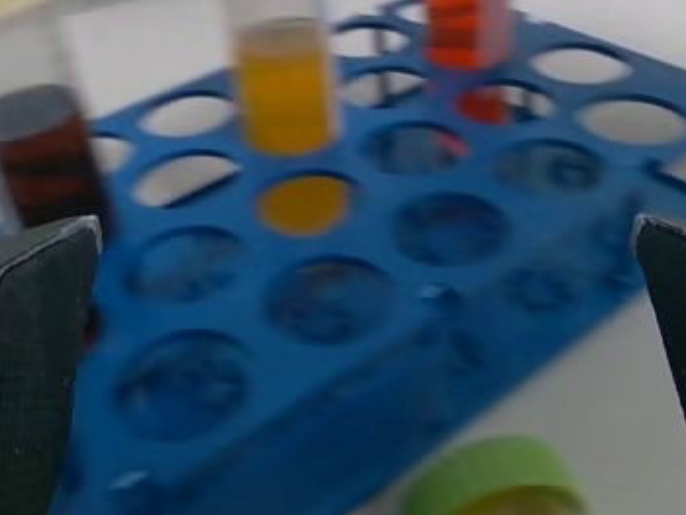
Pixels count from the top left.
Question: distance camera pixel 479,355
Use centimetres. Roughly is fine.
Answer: 20 centimetres

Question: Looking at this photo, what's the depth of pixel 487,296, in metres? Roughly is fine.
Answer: 0.17 metres

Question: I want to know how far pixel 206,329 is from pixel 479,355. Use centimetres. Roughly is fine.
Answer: 7 centimetres

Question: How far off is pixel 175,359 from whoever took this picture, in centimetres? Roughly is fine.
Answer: 16 centimetres

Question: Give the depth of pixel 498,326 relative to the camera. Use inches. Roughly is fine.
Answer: 8 inches

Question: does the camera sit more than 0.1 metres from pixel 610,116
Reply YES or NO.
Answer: YES

